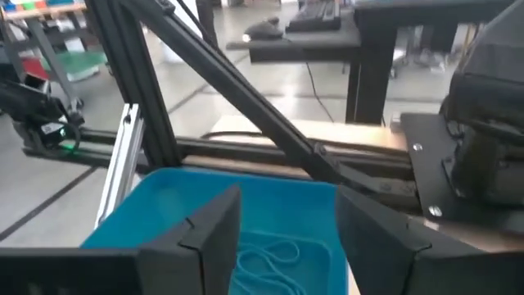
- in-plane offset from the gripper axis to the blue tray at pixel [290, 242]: right by 1.4 centimetres / down by 11.3 centimetres
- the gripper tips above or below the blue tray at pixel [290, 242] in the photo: above
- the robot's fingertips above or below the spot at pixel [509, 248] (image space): above
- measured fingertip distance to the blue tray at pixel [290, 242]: 15.4 centimetres
